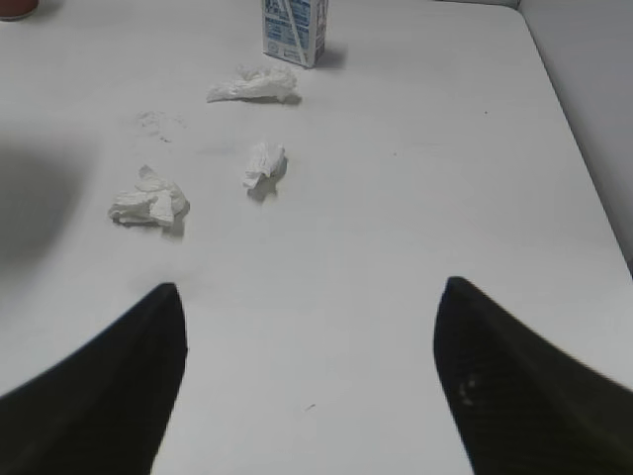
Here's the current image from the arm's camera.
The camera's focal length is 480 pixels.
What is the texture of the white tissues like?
Crumpled and wrinkled
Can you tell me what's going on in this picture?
Two dark gripper fingers reach over a white tabletop with a few crumpled white tissues, some scattered crumbs and a blue-and-white carton near the far edge.
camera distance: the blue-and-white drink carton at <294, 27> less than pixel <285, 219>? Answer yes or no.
no
